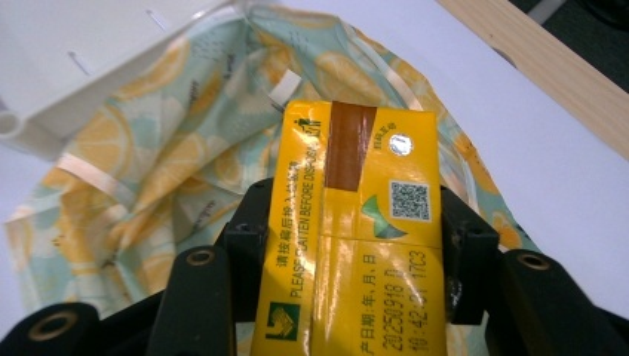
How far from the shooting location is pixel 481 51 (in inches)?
10.60

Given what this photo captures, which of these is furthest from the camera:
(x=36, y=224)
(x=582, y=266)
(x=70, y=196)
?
(x=582, y=266)

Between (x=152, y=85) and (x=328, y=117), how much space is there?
0.111m

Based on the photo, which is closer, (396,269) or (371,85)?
(396,269)

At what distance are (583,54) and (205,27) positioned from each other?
1.530 m

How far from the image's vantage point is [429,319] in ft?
0.231

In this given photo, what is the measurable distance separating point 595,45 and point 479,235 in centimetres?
162.1

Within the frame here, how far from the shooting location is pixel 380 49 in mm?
206

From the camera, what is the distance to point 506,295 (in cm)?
6.4

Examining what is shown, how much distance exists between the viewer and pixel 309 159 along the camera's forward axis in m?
0.085

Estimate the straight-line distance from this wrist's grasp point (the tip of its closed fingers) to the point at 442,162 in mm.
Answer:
120

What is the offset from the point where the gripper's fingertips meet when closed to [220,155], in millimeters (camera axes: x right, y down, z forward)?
(-66, -20, 83)

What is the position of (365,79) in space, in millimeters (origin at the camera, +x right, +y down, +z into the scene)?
(31, -59, 192)

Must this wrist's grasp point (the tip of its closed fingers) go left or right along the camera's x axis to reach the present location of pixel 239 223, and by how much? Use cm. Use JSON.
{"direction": "left", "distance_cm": 2.6}

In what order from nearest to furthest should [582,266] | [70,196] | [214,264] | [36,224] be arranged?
1. [214,264]
2. [70,196]
3. [36,224]
4. [582,266]

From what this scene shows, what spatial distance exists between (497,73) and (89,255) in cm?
30.4

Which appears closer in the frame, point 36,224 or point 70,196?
point 70,196

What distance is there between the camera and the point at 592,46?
1.209m

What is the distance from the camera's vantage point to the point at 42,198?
179mm

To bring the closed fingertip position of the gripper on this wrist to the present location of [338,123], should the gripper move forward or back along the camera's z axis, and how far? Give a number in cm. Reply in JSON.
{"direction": "back", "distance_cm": 2.4}

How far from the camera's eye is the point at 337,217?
0.259 feet

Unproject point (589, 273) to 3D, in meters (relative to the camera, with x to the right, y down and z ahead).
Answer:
(0.196, 0.068, 0.228)

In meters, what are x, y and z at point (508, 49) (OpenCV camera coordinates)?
(0.180, -0.119, 0.297)

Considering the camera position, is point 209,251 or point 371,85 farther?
point 371,85

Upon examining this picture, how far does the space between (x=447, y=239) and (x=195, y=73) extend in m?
0.142

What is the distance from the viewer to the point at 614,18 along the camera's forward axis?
122.0cm

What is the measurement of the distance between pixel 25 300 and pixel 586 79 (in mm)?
467
